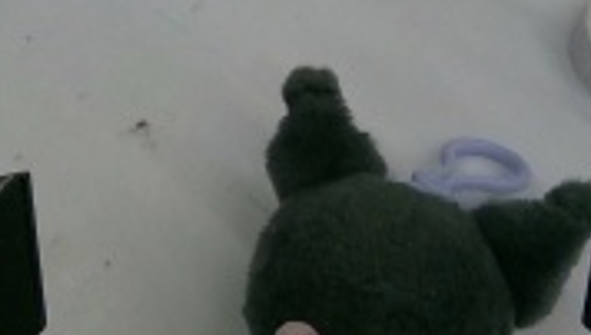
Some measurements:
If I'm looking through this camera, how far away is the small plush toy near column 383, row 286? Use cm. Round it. roughly 16 cm
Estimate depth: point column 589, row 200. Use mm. roughly 192 mm
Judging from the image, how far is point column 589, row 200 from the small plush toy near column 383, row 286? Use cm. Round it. roughly 7 cm
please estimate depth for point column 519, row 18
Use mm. roughly 265 mm
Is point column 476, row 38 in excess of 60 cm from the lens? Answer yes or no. no
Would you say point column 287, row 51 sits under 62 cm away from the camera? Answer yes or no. yes
